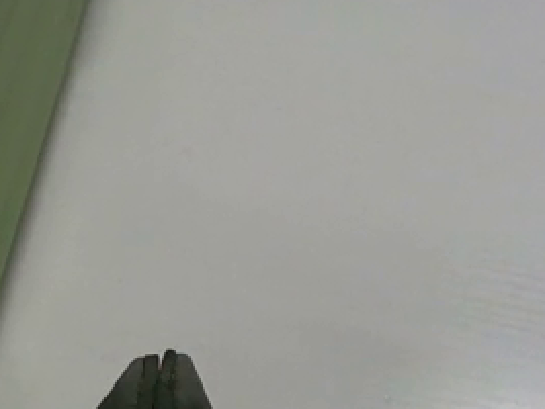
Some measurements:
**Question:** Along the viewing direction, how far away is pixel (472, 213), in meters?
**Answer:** Estimated at 0.384 meters.

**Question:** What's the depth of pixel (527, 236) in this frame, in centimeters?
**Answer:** Looks like 37.3 centimeters.

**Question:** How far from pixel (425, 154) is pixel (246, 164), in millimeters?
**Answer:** Straight line: 89 millimeters.

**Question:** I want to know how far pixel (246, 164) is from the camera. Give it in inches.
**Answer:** It's 16.7 inches away.

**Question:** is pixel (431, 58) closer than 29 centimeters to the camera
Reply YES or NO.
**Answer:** NO.

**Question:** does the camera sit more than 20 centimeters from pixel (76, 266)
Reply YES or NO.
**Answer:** YES.

